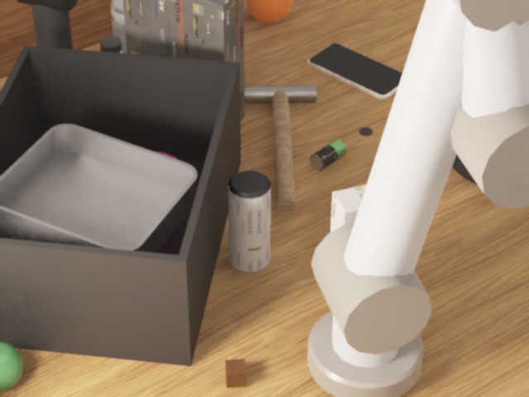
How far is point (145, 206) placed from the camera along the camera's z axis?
5.176 ft

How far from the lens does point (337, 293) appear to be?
54.51 inches

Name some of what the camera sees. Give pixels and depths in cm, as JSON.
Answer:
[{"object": "tray", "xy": [94, 193], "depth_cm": 158.9}, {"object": "battery", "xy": [328, 155], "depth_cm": 177.8}]

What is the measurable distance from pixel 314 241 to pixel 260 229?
120mm

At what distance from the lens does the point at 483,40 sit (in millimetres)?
1179

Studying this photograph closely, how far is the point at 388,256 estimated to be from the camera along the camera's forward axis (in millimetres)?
1348

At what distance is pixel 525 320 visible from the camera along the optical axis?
5.118ft

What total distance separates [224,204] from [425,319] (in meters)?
0.376

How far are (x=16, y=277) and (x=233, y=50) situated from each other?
0.510 metres

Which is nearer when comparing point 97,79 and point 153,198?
point 153,198

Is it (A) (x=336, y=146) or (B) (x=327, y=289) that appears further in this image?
(A) (x=336, y=146)

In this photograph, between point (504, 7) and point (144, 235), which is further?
point (144, 235)

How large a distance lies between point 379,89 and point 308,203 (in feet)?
0.945

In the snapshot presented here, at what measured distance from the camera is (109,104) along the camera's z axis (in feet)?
5.765

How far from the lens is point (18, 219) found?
4.865ft

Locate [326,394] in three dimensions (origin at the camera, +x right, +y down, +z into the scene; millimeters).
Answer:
(73, 229, 1465)

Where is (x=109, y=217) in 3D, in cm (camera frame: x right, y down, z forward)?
(-19.2, 2.3, 155.5)

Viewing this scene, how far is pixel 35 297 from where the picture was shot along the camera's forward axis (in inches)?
57.42
